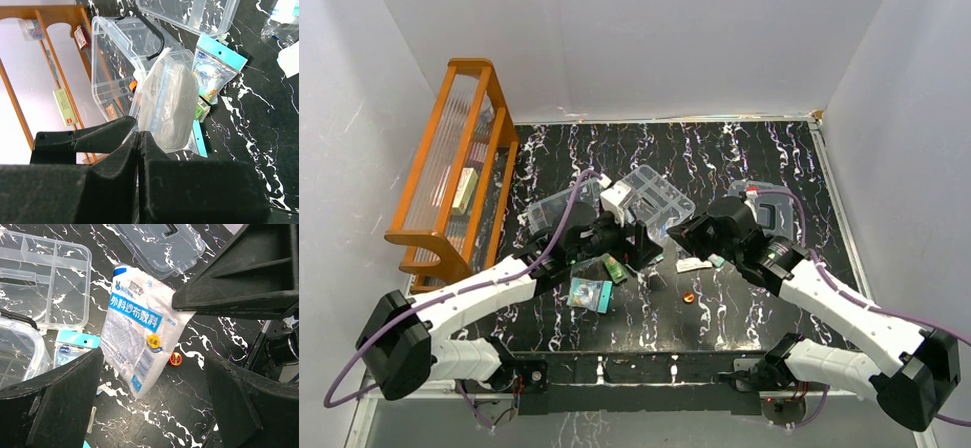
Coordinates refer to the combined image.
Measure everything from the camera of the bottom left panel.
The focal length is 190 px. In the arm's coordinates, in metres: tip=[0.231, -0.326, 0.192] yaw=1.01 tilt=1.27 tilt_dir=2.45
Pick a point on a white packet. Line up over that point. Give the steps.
White packet: at (136, 330)
Where the gripper would land: (151, 355)
Gap right in the picture ≈ -0.011 m
Gap up in the picture ≈ 0.021 m
Picture right, in the arm's axes = (cos(yaw), sin(yaw)) = (cos(1.01), sin(1.01)) = (0.532, 0.847)
Picture up, in the arm's axes = (-sin(yaw), cos(yaw)) = (-0.847, 0.532)
Move = gap right · picture right + gap up · picture up = -0.011 · (0.532, 0.847) + 0.021 · (-0.847, 0.532) = (-0.024, 0.002) m
Goal = tip + move = (0.231, -0.326) + (-0.024, 0.002) = (0.207, -0.324) m
Length of the move = √((-0.024)² + 0.002²) = 0.024 m
Lined up already (within 0.02 m)? 0.024 ≥ 0.02, so no
